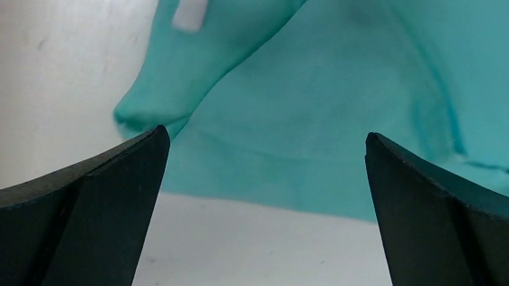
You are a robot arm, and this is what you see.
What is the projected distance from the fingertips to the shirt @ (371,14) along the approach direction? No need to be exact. 0.09 metres
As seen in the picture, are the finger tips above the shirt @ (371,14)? no
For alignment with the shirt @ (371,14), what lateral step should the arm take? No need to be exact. 0.06 metres right
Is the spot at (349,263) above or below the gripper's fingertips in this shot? below
